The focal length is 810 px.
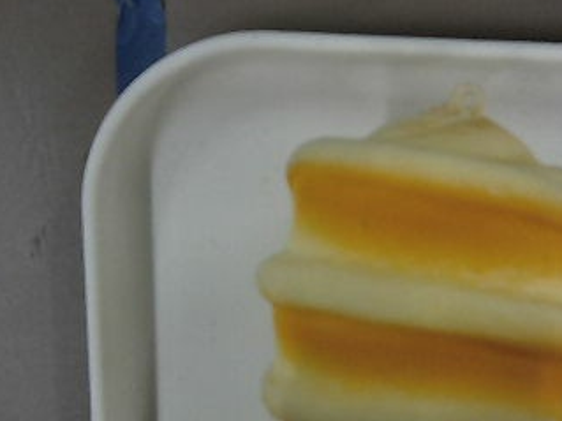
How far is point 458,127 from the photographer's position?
13.0cm

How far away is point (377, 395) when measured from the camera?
0.119m

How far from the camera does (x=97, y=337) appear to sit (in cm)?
16.6

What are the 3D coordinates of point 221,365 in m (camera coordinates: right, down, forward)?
(-0.013, 0.034, 0.179)

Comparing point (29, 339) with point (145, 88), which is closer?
point (145, 88)

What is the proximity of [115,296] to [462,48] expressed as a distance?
0.085m

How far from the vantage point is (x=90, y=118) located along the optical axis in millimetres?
171

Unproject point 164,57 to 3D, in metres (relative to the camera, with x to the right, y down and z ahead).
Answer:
(-0.023, -0.031, 0.167)

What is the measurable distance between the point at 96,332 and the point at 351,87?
0.070 meters

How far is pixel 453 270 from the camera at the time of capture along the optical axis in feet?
0.386

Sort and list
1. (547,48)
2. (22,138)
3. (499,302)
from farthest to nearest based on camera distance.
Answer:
(22,138) > (547,48) > (499,302)

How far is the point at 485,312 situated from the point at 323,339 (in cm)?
2.5

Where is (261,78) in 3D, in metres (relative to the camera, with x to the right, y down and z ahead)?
(-0.004, -0.026, 0.164)

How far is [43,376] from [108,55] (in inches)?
2.80

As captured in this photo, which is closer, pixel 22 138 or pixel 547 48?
pixel 547 48

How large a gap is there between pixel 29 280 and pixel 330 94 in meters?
0.075

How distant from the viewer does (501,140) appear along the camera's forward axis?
0.126 metres

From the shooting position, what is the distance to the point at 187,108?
0.166 metres

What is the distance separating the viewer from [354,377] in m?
0.121

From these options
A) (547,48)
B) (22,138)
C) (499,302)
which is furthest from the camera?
(22,138)

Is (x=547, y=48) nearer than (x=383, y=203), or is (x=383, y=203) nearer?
(x=383, y=203)

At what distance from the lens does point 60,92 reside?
17.0cm
